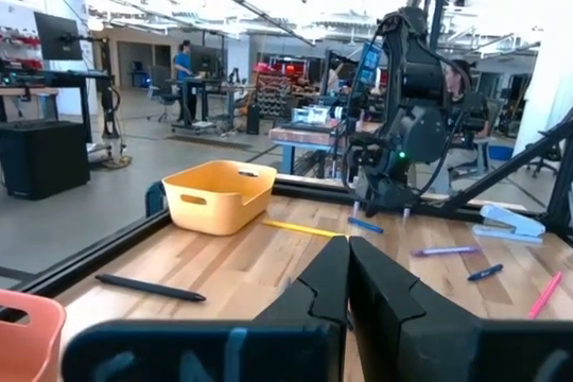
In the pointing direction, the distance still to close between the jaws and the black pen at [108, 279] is 10.2 in.
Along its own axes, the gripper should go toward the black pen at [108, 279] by 10.7 in left and 7.3 in down.
